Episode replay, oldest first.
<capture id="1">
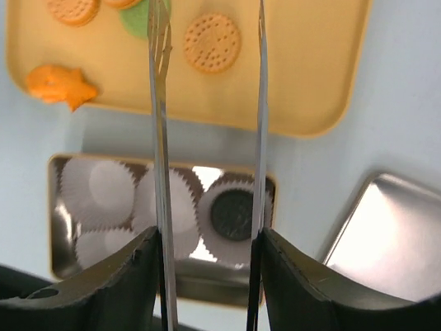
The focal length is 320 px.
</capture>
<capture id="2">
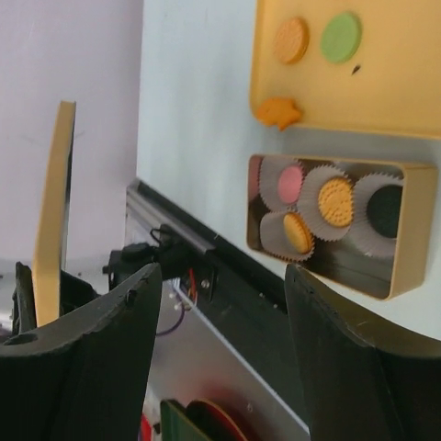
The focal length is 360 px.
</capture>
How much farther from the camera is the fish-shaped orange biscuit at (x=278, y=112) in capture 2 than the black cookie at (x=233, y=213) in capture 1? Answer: 12.4 cm
